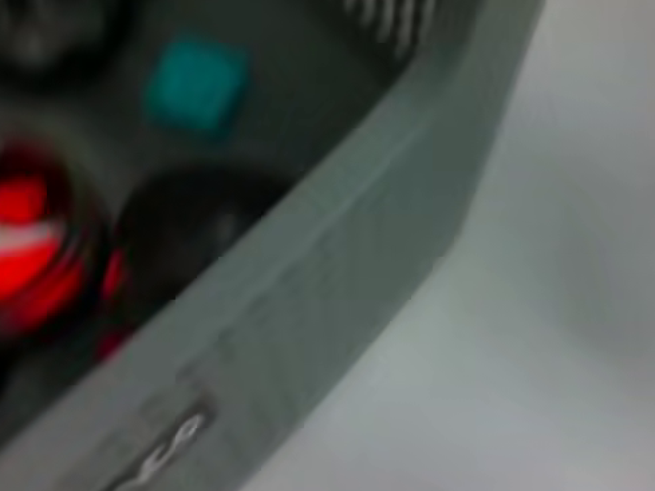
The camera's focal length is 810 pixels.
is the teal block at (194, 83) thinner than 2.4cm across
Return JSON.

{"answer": false}

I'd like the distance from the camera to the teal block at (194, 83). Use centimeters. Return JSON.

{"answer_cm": 35.8}

